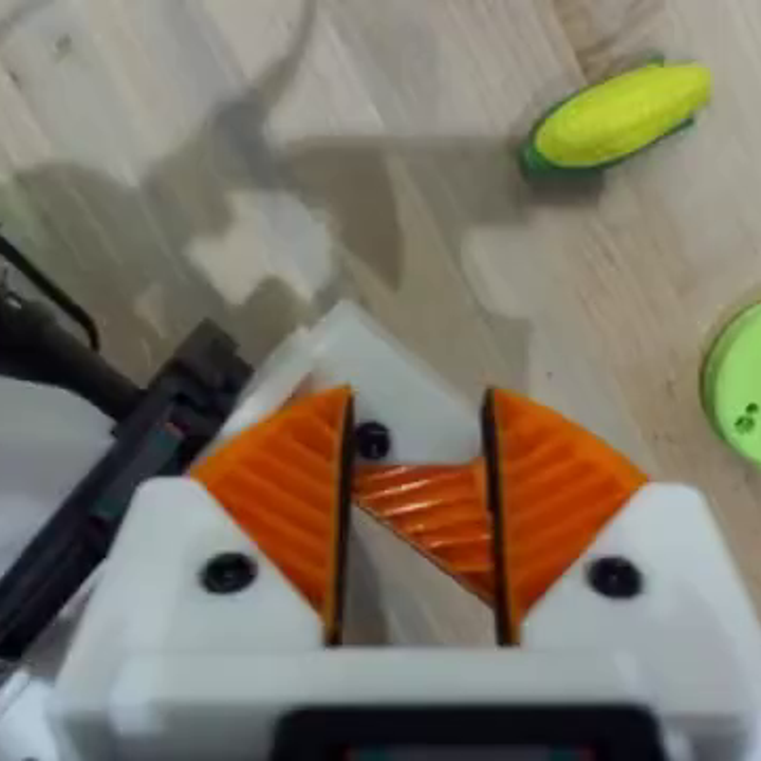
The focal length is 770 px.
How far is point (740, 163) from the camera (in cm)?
36.8
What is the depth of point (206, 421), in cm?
18.8
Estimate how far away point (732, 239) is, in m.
0.377
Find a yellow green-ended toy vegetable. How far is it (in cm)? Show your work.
Pixel: (618, 115)
Edge pixels: (522, 166), (709, 68)
Span in pixels = sqrt((709 - 522)^2 + (166 - 68)^2) = 211 px
Physical span: about 9.1 cm
Depth = focal length * physical span / span in pixels = 770 * 9.1 / 211 = 33.2 cm
